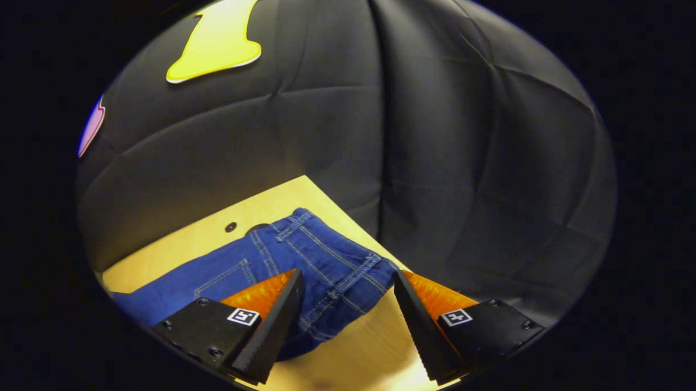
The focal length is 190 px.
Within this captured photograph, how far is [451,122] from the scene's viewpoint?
303mm

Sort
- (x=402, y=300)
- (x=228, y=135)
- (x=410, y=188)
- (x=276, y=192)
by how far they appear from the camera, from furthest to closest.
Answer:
(x=410, y=188) → (x=276, y=192) → (x=228, y=135) → (x=402, y=300)

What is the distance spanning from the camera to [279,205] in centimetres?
30.0

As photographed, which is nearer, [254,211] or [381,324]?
[381,324]

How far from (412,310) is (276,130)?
0.322m

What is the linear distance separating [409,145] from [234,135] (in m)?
0.354

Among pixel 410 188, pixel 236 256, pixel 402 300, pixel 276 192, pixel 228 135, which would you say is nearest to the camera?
pixel 402 300

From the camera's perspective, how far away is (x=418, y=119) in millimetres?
343

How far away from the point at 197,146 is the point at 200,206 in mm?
130

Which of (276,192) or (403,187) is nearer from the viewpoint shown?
(276,192)

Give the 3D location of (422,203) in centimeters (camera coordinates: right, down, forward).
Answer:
(18.9, 2.2, 44.0)

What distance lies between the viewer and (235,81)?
7.03 inches

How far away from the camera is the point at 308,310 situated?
0.125 meters

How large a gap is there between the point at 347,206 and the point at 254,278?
1.086 feet

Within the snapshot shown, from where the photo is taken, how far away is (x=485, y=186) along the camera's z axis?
31.2 centimetres

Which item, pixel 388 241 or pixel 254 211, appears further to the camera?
pixel 388 241

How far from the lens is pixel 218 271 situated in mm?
152

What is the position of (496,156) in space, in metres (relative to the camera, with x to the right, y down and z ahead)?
(0.299, -0.088, 0.270)

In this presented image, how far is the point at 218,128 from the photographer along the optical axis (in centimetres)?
20.9

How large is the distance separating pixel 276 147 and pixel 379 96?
0.262 meters

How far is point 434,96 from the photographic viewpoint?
0.295m

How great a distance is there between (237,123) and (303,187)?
0.178m

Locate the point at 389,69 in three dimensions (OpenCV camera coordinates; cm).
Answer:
(9.5, -32.2, 31.1)
